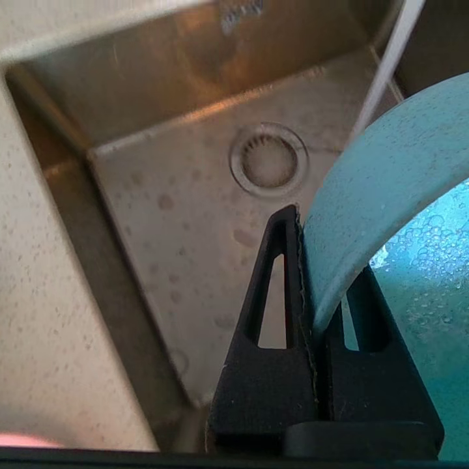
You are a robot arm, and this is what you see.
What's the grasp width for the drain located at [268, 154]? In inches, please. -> 4.5 inches
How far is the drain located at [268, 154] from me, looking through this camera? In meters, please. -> 0.619 meters.
